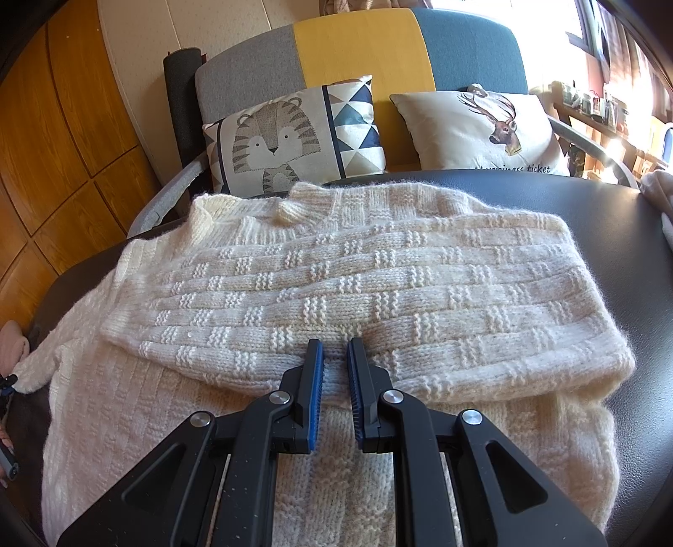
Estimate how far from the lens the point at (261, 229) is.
20.3 cm.
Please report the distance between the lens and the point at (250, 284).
15.4 cm.
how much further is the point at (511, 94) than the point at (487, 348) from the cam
37.9 cm.
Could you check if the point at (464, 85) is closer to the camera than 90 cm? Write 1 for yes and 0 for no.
1
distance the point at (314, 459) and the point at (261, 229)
17.1 cm.
